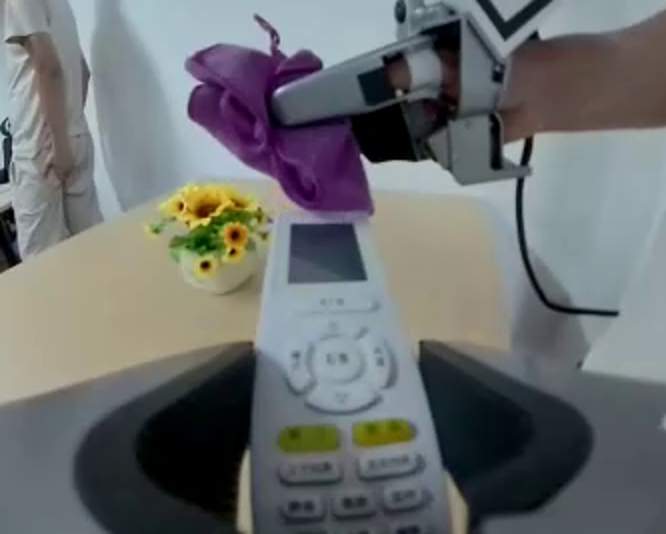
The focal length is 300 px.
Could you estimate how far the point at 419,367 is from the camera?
0.323ft

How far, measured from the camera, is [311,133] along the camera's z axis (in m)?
0.170

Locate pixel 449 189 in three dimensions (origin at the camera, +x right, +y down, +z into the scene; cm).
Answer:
(30.7, -19.6, 74.6)

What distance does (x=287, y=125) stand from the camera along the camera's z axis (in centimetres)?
16.3

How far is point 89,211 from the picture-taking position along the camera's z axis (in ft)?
3.226

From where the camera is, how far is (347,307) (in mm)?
111

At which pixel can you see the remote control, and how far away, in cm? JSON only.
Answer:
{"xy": [343, 397], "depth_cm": 9.0}

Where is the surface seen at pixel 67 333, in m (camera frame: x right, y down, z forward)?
(-0.390, 0.118, 0.366)

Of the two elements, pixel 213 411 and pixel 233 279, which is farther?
pixel 233 279

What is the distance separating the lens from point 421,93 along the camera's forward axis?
0.148m

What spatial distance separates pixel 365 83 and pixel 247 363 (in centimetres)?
14.2

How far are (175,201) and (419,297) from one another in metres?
0.381

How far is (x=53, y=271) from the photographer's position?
49.3cm

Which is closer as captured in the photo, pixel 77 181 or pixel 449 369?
pixel 449 369

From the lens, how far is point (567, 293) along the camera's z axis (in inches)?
30.58

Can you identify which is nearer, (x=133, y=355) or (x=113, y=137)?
(x=133, y=355)

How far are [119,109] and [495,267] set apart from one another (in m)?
1.472

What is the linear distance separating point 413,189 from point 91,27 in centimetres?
153.7
